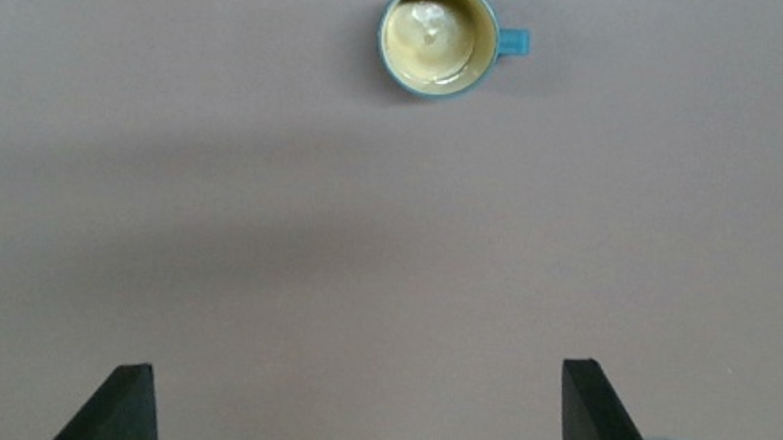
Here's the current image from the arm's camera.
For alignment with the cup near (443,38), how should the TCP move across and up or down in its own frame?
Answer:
Right by 4.5 cm, up by 8.1 cm
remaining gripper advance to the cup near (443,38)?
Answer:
40.4 cm
